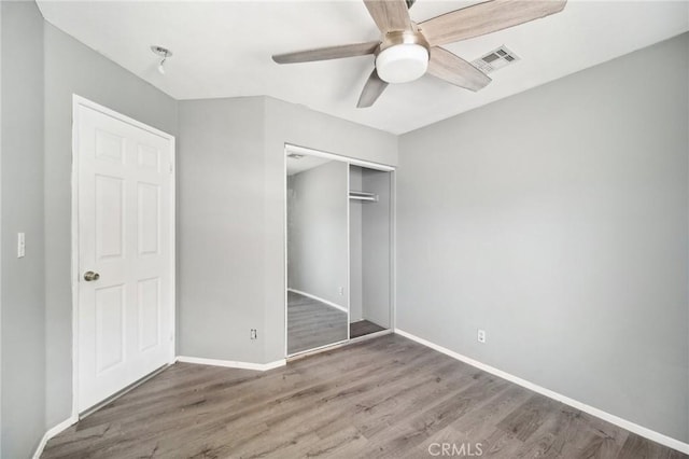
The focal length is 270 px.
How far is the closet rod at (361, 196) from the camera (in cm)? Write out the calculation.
Opposite edges: (348, 195), (378, 198)
Actual size ≈ 41.3 cm
Size in the image = √((378 − 348)² + (198 − 195)²) = 30 px
Depth = focal length × actual size / size in the image = 270 × 41.3 / 30 = 371.7 cm
